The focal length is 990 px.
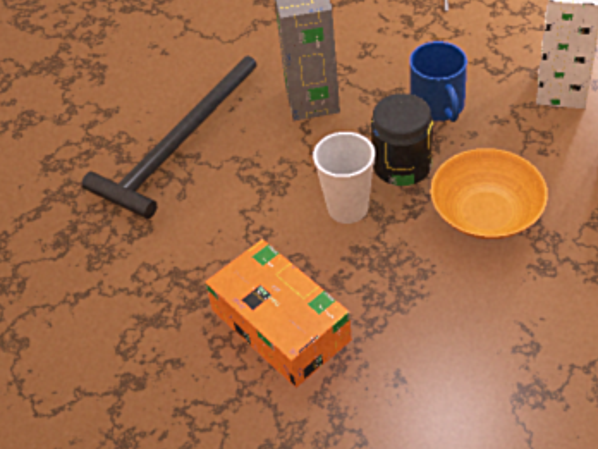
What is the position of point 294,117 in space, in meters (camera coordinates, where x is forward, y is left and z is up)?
(1.440, 0.006, 0.155)

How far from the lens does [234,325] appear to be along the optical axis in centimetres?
121.2

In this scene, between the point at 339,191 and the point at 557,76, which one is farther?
the point at 557,76

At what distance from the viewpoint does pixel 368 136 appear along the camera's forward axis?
4.636 ft

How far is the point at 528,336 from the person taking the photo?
1.180 m

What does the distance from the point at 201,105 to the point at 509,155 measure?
0.452m

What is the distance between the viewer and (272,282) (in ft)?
3.902

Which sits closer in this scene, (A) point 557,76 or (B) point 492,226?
(B) point 492,226

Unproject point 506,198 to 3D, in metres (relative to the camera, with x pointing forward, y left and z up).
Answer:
(1.312, -0.278, 0.034)

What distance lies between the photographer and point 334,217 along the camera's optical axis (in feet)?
4.317

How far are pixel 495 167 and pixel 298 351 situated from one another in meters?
0.397

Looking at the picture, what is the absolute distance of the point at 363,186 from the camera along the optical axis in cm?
125.8

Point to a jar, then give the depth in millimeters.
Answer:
(402, 140), 1277 millimeters

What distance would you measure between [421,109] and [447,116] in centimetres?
11.6

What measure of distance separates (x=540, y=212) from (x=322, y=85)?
36.6 cm

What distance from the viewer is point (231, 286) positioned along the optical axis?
3.910 feet

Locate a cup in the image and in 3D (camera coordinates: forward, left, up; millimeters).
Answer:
(342, 160), at (1305, -58, 84)

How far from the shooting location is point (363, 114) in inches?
56.80

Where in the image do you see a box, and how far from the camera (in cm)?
(308, 49), 134.5 cm
